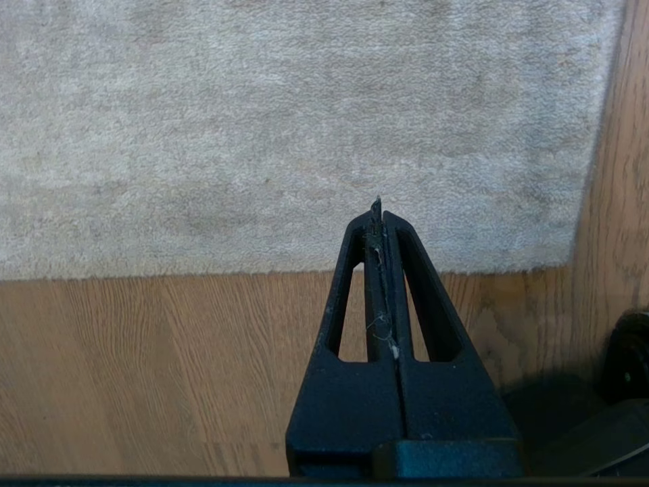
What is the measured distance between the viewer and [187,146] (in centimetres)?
46.4

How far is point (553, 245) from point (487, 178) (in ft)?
0.368

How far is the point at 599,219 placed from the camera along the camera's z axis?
1.553 ft

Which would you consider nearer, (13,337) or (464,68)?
(464,68)

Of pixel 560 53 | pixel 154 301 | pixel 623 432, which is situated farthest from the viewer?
pixel 154 301

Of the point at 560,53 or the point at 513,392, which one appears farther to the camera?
the point at 513,392

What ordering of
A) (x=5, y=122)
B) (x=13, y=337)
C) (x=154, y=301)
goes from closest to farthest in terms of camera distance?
(x=5, y=122)
(x=154, y=301)
(x=13, y=337)

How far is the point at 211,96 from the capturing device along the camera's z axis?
441 millimetres

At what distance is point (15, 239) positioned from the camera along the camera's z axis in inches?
21.05

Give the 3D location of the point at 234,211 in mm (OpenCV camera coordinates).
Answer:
(-100, -36, 490)

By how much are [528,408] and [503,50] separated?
0.412m

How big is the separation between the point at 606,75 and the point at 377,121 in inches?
8.85

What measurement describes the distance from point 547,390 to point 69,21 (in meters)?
0.682

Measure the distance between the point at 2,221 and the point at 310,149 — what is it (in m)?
0.382

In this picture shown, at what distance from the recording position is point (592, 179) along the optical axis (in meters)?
0.457

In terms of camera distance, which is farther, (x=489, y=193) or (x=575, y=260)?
(x=575, y=260)

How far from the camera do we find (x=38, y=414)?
676 millimetres

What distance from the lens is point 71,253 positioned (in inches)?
20.99

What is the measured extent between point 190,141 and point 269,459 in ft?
1.596

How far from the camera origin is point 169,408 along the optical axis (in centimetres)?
63.9

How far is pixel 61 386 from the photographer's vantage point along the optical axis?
64.8cm

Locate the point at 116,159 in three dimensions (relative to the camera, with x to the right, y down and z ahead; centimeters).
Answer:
(-22.5, -9.0, 47.7)

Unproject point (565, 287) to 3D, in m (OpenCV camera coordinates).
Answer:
(0.290, 0.053, 0.511)
